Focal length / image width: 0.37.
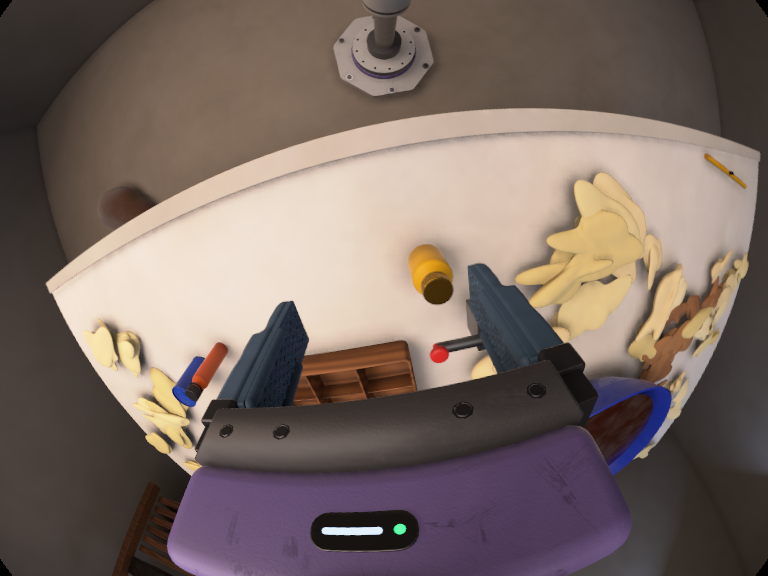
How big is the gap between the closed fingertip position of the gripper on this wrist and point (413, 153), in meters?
0.266

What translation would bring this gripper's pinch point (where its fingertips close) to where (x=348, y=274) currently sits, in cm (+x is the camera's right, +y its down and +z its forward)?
(-5.2, -2.9, 26.2)

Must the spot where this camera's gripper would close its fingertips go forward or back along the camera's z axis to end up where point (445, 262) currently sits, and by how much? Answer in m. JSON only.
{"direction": "forward", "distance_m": 0.187}

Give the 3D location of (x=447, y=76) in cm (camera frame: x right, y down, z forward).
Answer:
(24.7, -82.4, 87.0)

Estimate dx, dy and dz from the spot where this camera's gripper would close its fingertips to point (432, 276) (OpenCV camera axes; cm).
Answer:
(5.5, -2.2, 16.2)

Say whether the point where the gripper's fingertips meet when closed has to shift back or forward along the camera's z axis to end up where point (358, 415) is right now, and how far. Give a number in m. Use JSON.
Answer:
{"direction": "back", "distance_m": 0.092}

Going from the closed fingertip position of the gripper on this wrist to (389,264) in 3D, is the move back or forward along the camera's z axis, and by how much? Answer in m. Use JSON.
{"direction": "forward", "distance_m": 0.256}

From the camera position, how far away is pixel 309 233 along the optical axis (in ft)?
1.267

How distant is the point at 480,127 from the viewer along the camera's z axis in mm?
315

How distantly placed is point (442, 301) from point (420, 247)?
0.096m

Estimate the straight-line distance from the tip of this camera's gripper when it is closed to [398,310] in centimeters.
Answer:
29.3

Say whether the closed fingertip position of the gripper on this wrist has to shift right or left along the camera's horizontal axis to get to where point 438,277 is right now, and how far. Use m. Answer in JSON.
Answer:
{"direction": "right", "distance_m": 0.061}

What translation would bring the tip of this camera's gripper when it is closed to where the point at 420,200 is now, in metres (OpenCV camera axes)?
(0.050, -0.128, 0.215)

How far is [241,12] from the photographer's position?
0.680 metres

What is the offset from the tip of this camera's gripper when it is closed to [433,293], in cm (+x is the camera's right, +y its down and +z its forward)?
(5.7, -0.3, 16.6)

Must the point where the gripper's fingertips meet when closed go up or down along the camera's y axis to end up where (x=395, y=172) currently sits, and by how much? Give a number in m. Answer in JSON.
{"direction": "up", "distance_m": 0.161}

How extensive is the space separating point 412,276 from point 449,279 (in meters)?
0.051

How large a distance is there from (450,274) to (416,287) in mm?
45

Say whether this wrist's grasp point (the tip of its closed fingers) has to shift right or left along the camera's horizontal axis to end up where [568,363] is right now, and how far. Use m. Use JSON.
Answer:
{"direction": "right", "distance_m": 0.054}

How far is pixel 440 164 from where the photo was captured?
1.137 feet
